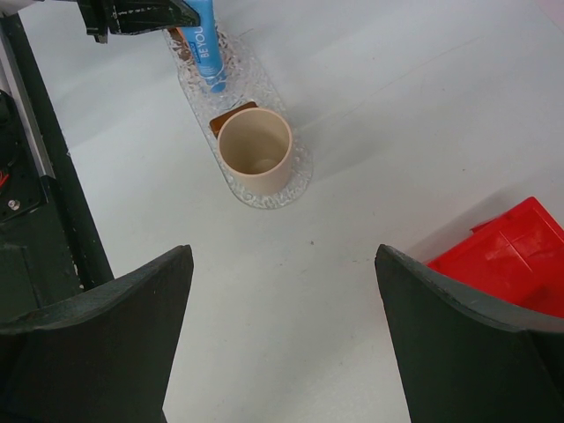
Prompt: Along the gripper's forward direction, how far do the fingertips have left to the sharper red bin at (512, 259)? No need to be exact.
Response: 13 centimetres.

Prompt: How far must I push the gripper forward so the fingertips line up with the cup at (256, 140)? No need to be exact.
Response: 25 centimetres.

Prompt: The blue toothpaste at (203, 41) sideways from the fingers: how far? No need to be exact.
Response: 9 centimetres left.

Prompt: Project the fingertip-to-blue toothpaste at (203, 41) vector onto the approach axis: how long is it? No need to be exact.
Response: 31 centimetres.

Prompt: What's the left-right separation from the fingertips to the cup at (256, 140)? No need to be exact.
Response: 3 centimetres left.

